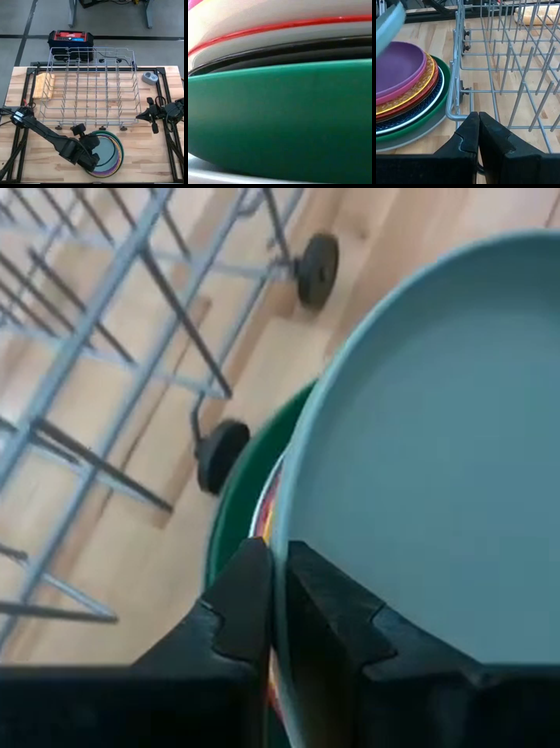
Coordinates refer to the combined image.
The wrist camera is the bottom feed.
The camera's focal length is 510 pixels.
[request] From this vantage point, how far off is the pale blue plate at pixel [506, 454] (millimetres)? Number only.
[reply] 160
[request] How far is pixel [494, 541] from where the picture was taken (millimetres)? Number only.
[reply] 157
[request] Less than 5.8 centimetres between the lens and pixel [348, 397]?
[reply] no
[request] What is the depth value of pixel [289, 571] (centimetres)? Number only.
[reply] 8.9
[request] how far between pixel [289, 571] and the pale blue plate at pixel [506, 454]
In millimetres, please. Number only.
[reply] 100
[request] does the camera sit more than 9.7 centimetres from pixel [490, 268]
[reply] yes
